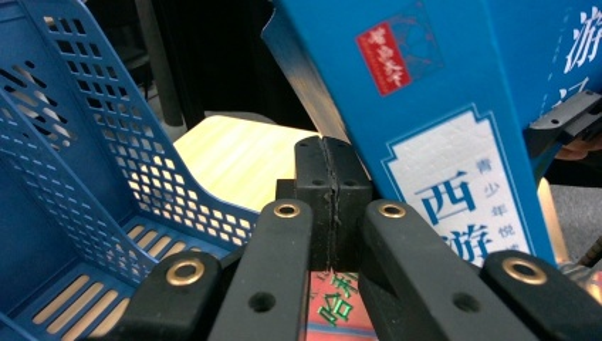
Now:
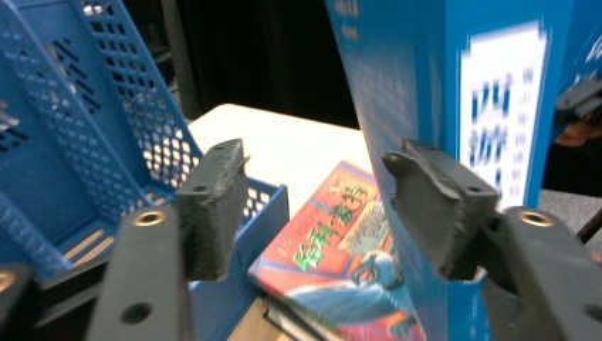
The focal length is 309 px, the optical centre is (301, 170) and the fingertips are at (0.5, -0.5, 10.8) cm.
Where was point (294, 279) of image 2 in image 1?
[323, 338]
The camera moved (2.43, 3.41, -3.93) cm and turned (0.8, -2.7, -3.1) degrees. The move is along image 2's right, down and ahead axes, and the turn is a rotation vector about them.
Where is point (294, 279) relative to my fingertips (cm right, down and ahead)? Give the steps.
Match in image 1: (323, 338)
Lens distortion: small
With the camera's turn undone = (323, 338) rotated by (-0.8, 2.7, 3.1) degrees = (329, 346)
Disparity in y = 346 - 279 = 67 px
Pixels from centre = 346 - 170 = 176 px
Depth = (focal length * move down - pixels from centre * move ahead) / disparity = (309 * 3.41 - 176 * (-3.93)) / 67 = (1053.69 - (-691.68)) / 67 = 1745.37 / 67 = 26.1 cm
Right of the camera = (x - centre x) * depth / focal length = (294 - 301) * 26.1 / 309 = -0.6 cm
Down from the camera = (y - centre y) * depth / focal length = (279 - 170) * 26.1 / 309 = 9.2 cm
From the fingertips = (right, down, depth) - fingertips = (-0.6, 9.2, 26.1) - (0.5, -0.5, 10.8) = (-1.1, 9.7, 15.3) cm
If I closed now, would that point be between the fingertips? no
